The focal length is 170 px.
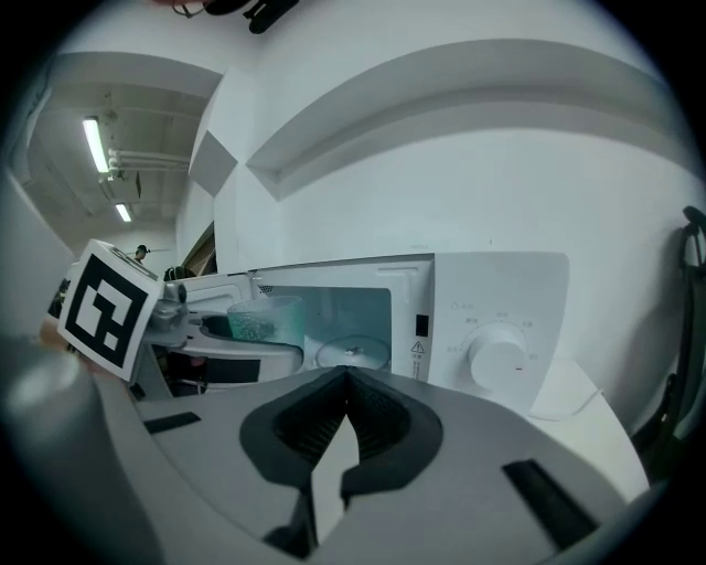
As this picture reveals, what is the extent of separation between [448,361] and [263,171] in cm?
86.4

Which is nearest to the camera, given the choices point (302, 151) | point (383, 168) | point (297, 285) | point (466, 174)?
point (297, 285)

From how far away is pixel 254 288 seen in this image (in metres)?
0.31

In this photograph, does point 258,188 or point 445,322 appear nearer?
point 445,322

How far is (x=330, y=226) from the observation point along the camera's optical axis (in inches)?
20.88

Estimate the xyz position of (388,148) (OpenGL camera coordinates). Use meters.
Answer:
(0.103, 0.377, -0.386)

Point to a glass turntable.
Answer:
(354, 354)

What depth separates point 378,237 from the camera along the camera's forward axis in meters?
0.45

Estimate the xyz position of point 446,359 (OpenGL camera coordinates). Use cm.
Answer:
(7.0, -5.7, -10.8)

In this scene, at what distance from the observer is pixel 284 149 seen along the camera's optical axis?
0.50m

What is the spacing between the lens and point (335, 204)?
0.51 metres

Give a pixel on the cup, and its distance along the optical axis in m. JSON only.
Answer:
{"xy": [265, 321], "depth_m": 0.127}

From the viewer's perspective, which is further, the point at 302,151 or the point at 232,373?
the point at 302,151

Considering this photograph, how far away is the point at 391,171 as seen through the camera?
0.40 m

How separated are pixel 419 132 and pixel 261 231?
0.65 m

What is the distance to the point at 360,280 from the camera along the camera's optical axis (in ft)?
0.58

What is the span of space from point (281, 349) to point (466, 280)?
14.2cm

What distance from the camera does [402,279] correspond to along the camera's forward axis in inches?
5.97

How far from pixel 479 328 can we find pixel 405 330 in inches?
2.89

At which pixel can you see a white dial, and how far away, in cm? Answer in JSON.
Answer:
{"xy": [500, 354], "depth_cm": 8.5}
